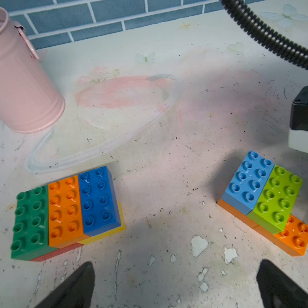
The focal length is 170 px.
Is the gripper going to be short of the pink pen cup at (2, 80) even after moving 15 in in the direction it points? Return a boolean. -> False
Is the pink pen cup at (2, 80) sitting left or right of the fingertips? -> left
